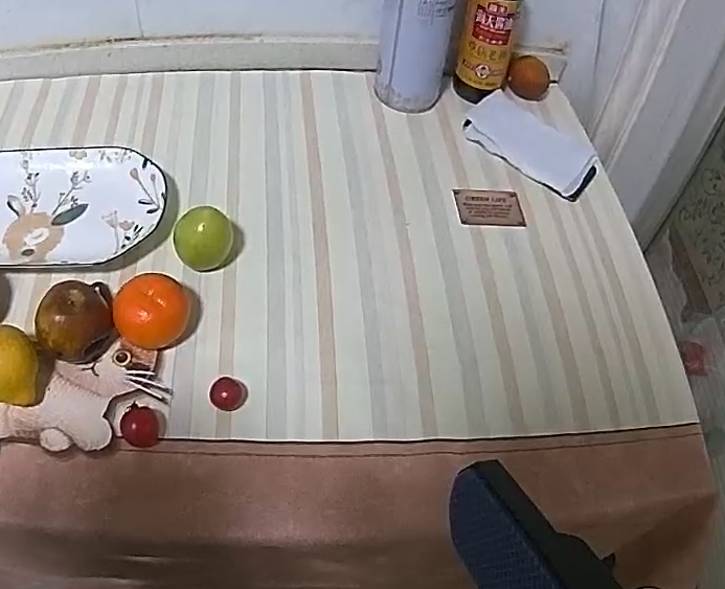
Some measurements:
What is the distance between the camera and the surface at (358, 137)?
72.0 cm
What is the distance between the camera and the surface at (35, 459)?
45.7 cm
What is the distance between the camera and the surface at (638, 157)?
78.6 cm
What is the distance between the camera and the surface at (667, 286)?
84.6 cm
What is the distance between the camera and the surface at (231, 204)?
63.7 cm
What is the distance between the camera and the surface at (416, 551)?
48.9 cm
